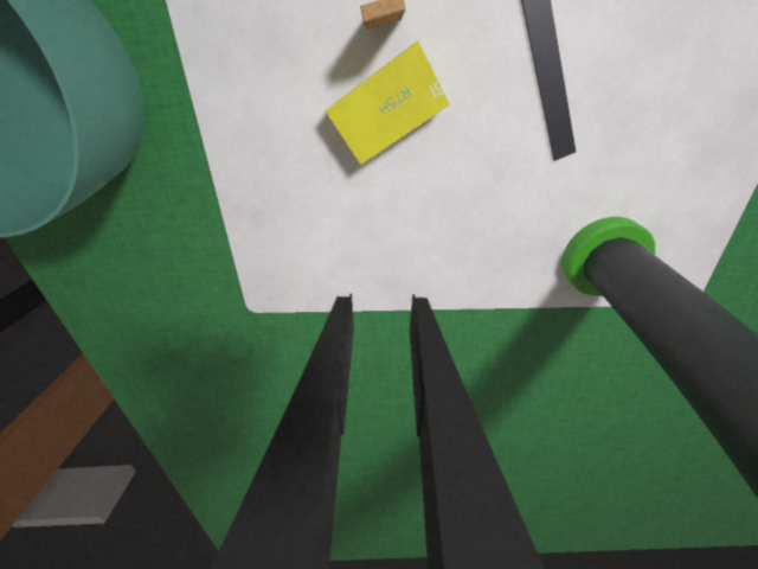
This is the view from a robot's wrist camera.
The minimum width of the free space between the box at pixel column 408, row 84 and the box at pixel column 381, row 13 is 0.8 inches.
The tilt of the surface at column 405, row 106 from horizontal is 0 degrees.
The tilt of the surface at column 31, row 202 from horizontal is 83 degrees.
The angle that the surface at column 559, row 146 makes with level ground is 1 degree.
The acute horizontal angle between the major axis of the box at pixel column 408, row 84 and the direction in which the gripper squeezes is 33 degrees.
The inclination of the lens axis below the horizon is 59 degrees.
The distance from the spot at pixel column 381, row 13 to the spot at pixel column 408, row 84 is 2.5 inches.
